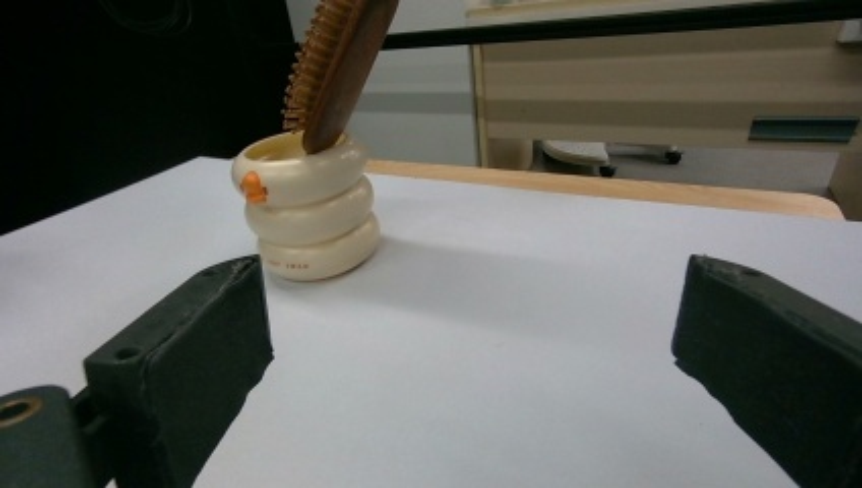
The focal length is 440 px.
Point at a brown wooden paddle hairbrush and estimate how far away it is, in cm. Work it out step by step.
Pixel: (346, 35)
Opposite edges: (298, 53), (365, 82)
Apparent size = √((365 - 298)² + (82 - 53)²) = 73 px
Real size ≈ 4.6 cm
Distance from the camera = focal length · real size / apparent size = 440 · 4.6 / 73 = 27.7 cm
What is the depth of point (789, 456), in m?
0.070
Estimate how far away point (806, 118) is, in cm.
112.0
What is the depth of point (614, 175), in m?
1.878
